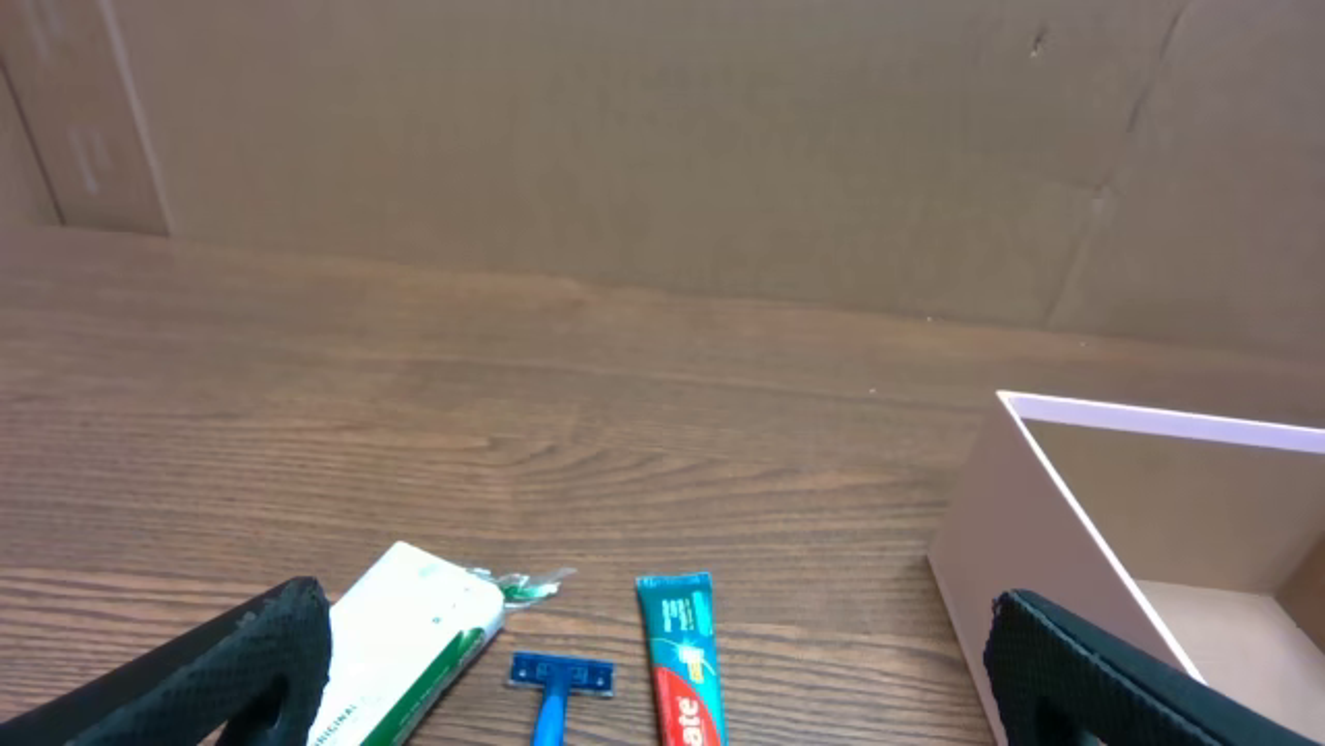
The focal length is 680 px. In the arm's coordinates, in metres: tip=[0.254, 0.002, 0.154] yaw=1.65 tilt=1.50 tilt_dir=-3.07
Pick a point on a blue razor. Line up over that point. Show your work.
Blue razor: at (564, 674)
Spot straight below the gripper: below the picture
Gap right in the picture ≈ -0.019 m
Gap up in the picture ≈ 0.102 m
Picture right, in the arm's axes = (cos(yaw), sin(yaw)) = (cos(1.65), sin(1.65)) = (-0.079, 0.997)
Picture up, in the arm's axes = (-sin(yaw), cos(yaw)) = (-0.997, -0.079)
Move = gap right × picture right + gap up × picture up = -0.019 × (-0.079, 0.997) + 0.102 × (-0.997, -0.079) = (-0.100, -0.027) m
New position = tip + move = (0.254, 0.002) + (-0.100, -0.027) = (0.154, -0.025) m
Length of the move = √((-0.100)² + (-0.027)²) = 0.104 m
Lined up before moving (within 0.02 m)? 0.104 ≥ 0.02, so no
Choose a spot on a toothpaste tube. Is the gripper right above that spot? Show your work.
Toothpaste tube: at (673, 597)
Spot straight below the gripper: below the picture
Gap right in the picture ≈ 0.024 m
Gap up in the picture ≈ 0.145 m
Picture right, in the arm's axes = (cos(yaw), sin(yaw)) = (cos(1.65), sin(1.65)) = (-0.079, 0.997)
Picture up, in the arm's axes = (-sin(yaw), cos(yaw)) = (-0.997, -0.079)
Move = gap right × picture right + gap up × picture up = 0.024 × (-0.079, 0.997) + 0.145 × (-0.997, -0.079) = (-0.146, 0.012) m
New position = tip + move = (0.254, 0.002) + (-0.146, 0.012) = (0.108, 0.014) m
Length of the move = √((-0.146)² + 0.012²) = 0.146 m
Lined up (within 0.02 m)? 0.146 ≥ 0.02, so no
